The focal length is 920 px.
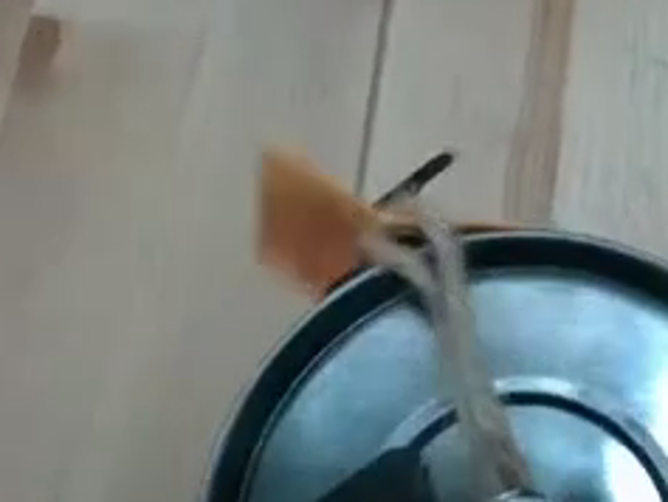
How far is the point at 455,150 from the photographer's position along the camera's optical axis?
213 millimetres

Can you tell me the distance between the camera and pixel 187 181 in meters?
0.220

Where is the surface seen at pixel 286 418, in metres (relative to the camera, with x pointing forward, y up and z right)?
(0.115, -0.021, -0.006)

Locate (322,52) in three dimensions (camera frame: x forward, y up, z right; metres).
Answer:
(0.227, 0.047, -0.002)

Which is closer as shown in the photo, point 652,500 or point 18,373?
point 652,500

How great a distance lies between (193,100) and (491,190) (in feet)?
0.242

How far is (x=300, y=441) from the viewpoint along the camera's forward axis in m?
0.114

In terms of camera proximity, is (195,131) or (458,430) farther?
(195,131)

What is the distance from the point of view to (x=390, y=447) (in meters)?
0.108

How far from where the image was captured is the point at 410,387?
0.113m

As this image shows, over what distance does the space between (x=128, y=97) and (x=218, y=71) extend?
0.022 metres

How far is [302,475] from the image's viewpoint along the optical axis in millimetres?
112

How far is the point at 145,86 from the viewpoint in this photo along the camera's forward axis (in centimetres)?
23.1

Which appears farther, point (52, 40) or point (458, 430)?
point (52, 40)

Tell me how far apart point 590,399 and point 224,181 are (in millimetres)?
129

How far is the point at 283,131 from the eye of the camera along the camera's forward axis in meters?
0.221

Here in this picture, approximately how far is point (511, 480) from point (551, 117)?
12.7 centimetres

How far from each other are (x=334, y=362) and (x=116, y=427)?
0.101 metres

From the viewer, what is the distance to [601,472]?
103 mm

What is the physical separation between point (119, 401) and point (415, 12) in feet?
0.373

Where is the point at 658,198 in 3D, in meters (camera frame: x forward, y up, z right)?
(0.202, 0.012, 0.074)
